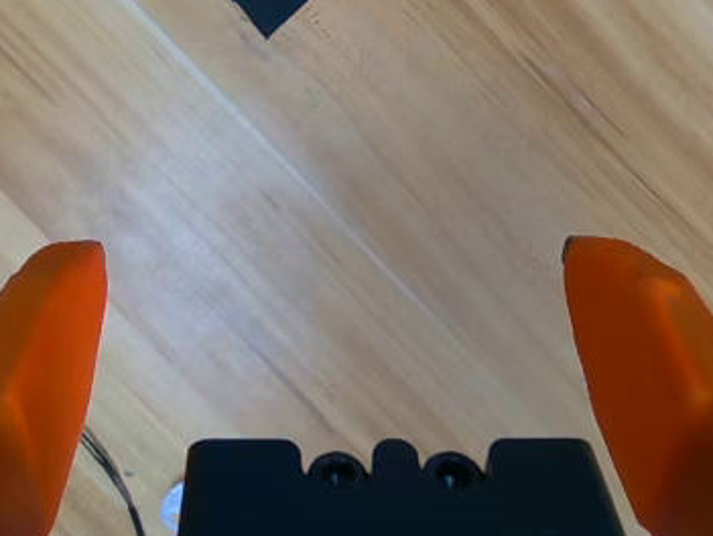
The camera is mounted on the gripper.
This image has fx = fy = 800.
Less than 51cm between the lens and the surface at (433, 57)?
Yes.
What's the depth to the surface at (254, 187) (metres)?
0.315m.
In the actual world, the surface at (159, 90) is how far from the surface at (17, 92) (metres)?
0.057m.
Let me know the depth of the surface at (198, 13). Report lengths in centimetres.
30.5cm.
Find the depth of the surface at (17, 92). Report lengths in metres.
0.306m.
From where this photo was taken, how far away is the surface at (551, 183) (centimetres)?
31.9cm.
